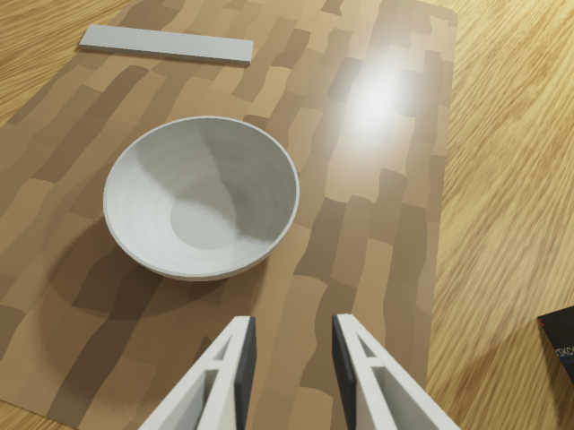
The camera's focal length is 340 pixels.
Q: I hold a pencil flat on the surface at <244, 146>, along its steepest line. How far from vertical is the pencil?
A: 34 degrees
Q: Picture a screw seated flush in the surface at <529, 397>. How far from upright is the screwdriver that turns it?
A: 0 degrees
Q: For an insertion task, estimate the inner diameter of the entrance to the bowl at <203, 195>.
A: 119 mm
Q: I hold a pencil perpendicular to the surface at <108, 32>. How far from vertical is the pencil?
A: 0 degrees
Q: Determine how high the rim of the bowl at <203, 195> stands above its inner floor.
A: 36 mm
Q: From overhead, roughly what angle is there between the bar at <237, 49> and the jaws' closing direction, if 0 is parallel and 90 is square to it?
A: 3 degrees
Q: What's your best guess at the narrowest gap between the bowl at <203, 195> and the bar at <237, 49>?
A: 114 mm
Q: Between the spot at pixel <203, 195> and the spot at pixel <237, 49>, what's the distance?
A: 174 mm
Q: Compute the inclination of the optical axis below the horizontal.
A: 60 degrees
